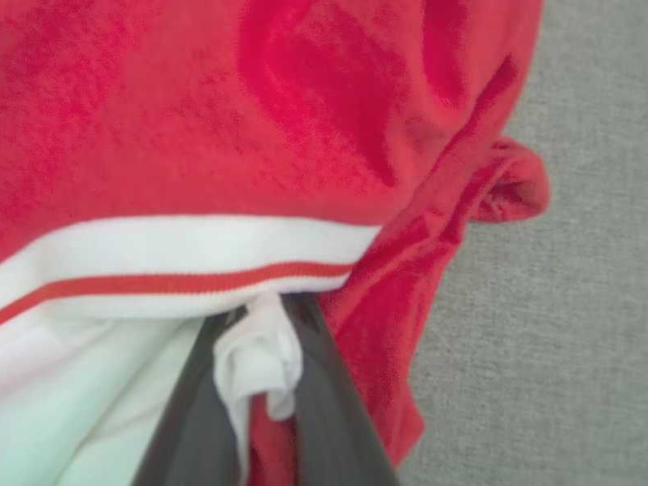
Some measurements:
Estimate how far from the lens the point at column 580, row 45 is. Give it in inches. Number only. 5.8
Estimate the camera's range to the point at column 492, row 218. Give it in inches. Number only. 5.1
How far into the scene is the point at column 415, row 290, counting from the camera? Give it in inches. Number only. 4.5
